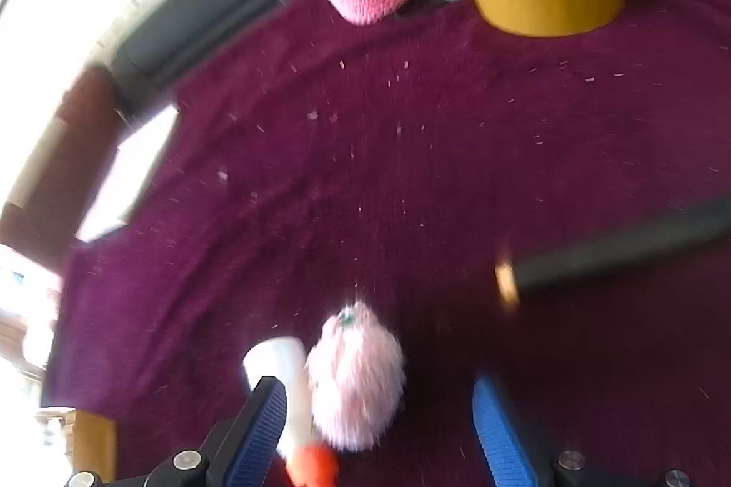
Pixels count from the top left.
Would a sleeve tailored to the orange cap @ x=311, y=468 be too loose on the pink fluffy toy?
no

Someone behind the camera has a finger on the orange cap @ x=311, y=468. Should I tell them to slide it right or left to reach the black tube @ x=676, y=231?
right

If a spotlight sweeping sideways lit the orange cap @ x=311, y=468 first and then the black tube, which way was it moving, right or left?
right

